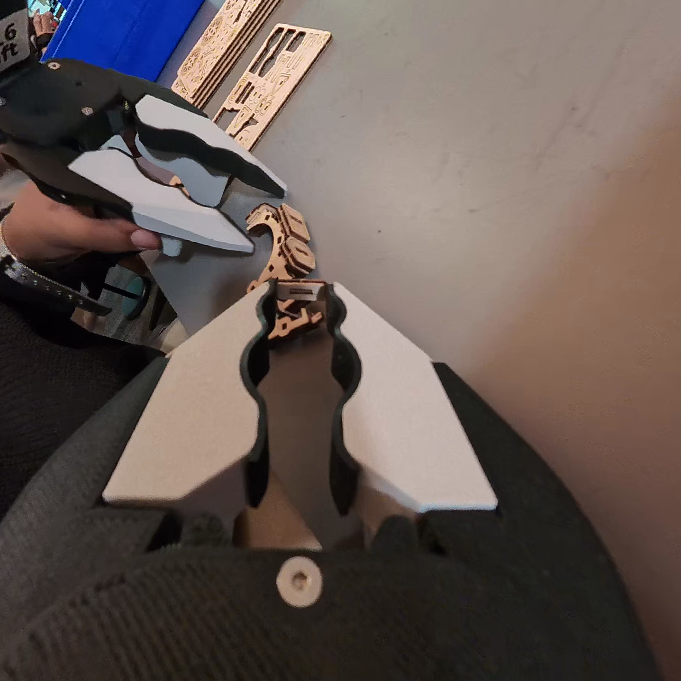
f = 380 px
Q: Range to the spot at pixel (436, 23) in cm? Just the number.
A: 19.7
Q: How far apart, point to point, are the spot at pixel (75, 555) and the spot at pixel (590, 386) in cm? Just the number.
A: 12.8
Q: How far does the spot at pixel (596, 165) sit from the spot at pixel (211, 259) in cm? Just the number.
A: 21.5
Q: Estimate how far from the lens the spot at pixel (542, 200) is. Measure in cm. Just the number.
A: 14.1
